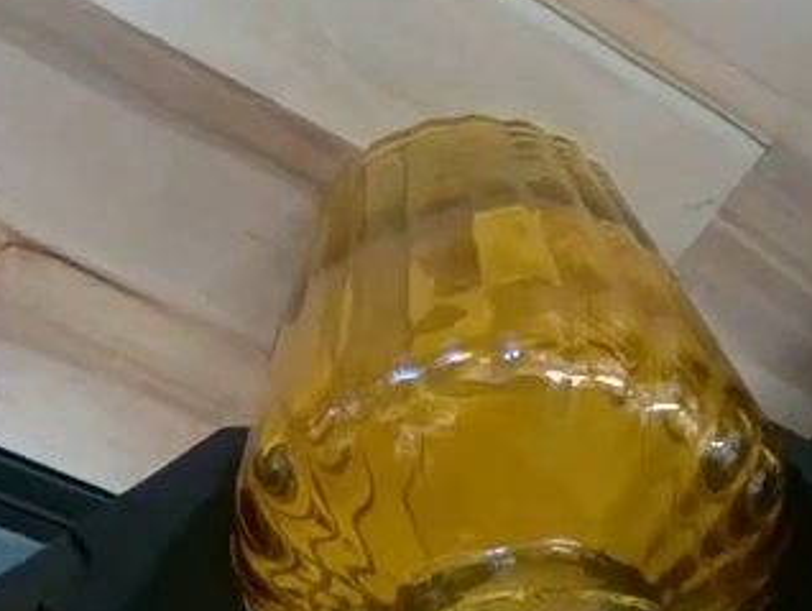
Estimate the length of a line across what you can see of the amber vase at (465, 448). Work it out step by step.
Real size ≈ 5.3 cm
Endpoints: (245, 444), (776, 456)
Apparent size = √((776 − 245)² + (456 − 444)²) = 531 px
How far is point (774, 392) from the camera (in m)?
0.17
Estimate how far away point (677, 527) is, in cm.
7.9
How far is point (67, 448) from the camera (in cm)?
17.3
